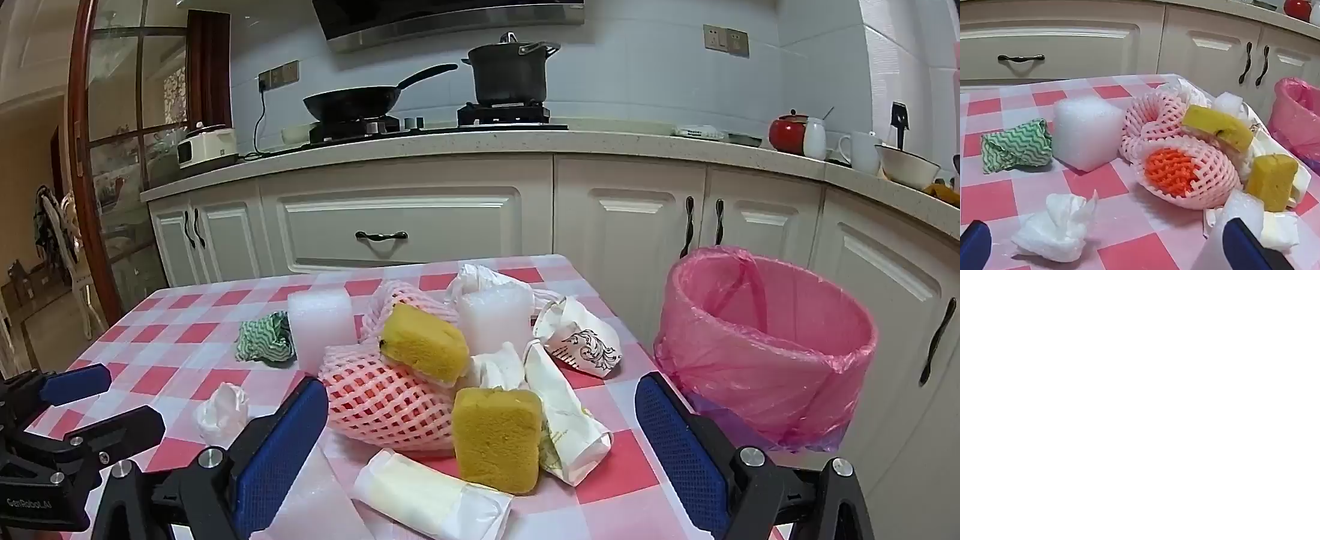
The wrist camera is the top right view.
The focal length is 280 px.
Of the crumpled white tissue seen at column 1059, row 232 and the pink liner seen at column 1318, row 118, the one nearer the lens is the crumpled white tissue.
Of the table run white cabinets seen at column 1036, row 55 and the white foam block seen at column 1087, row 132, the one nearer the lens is the white foam block.
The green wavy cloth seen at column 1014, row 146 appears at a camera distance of 0.289 m.
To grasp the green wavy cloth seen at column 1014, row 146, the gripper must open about 0.043 m.
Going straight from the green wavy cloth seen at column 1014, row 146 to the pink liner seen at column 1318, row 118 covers 0.417 m.
